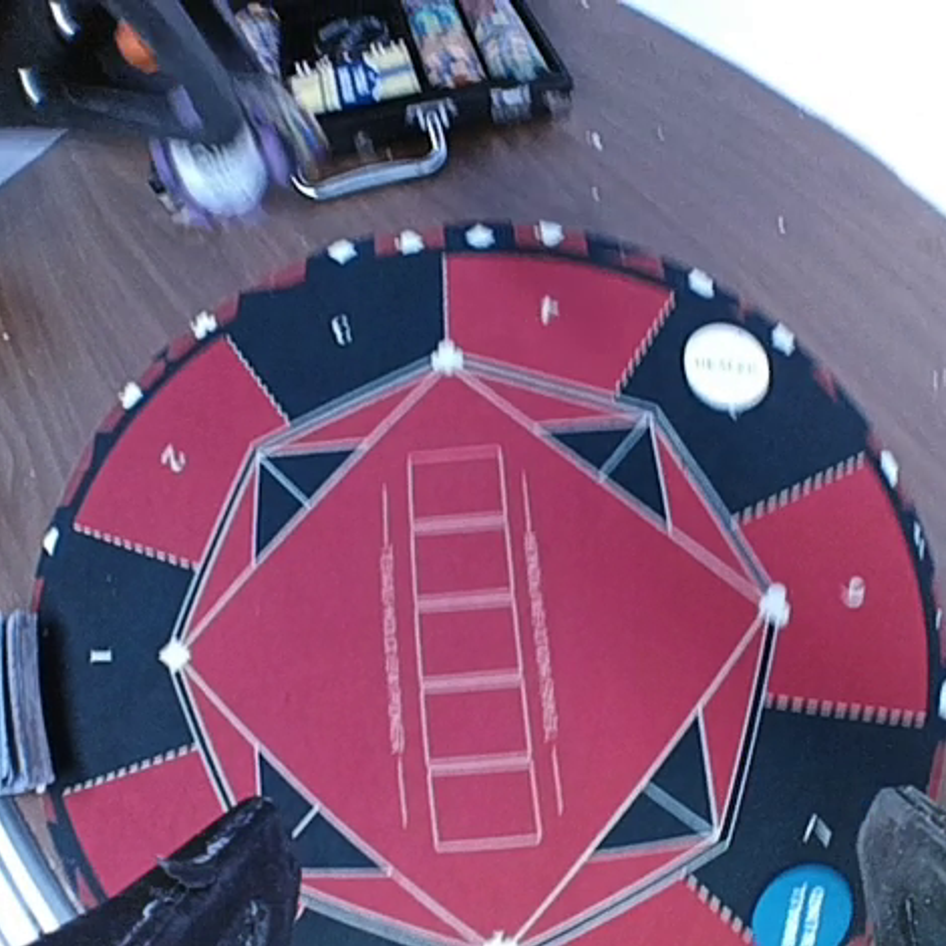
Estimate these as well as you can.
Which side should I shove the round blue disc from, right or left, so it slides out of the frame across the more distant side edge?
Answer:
right
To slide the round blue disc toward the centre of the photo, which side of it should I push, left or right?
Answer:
right
